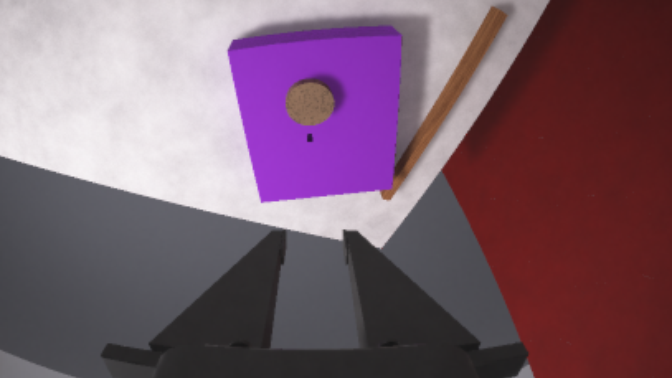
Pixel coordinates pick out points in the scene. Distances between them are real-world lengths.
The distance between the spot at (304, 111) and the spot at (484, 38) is 8.8 inches.
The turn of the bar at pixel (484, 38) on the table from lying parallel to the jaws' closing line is 68 degrees.
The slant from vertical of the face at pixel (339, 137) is 90 degrees.
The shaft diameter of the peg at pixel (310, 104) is 2.0 inches.
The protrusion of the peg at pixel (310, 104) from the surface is 0.5 inches.
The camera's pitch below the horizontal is 48 degrees.
